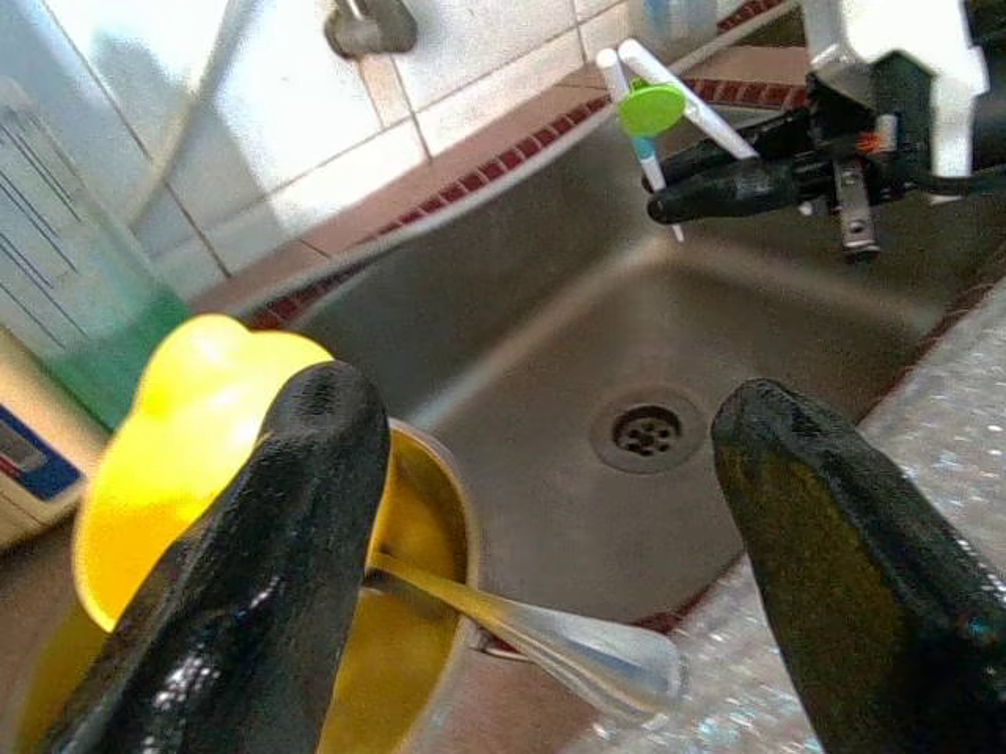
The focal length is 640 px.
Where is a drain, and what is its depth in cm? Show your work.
Position in the image: (651, 428)
Edge pixels: (603, 461), (691, 402)
Span in the image = sqrt((691 - 603)^2 + (461 - 402)^2) = 106 px
True span: about 8.3 cm
Distance = focal length * true span / span in the image = 640 * 8.3 / 106 = 50.1 cm
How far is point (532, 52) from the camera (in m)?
0.576
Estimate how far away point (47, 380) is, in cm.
26.9
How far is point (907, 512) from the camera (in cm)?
6.6
